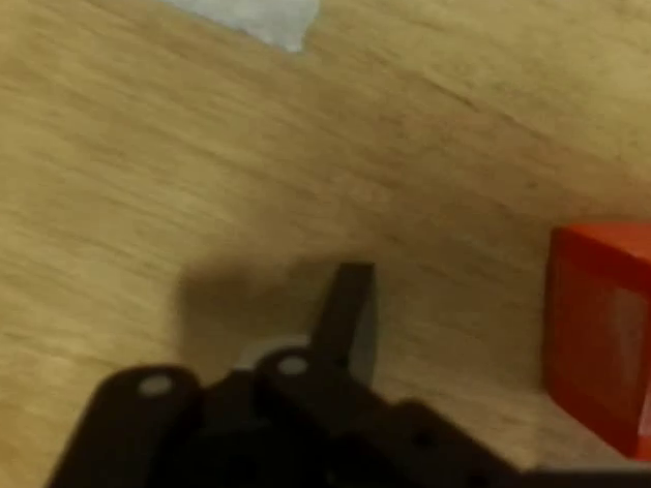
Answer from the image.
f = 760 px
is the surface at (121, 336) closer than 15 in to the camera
Yes.
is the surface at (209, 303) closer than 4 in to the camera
No.
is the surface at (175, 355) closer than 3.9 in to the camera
No.
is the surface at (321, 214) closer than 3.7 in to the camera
No.
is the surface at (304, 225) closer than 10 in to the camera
Yes.
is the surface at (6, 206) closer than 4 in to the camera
No.
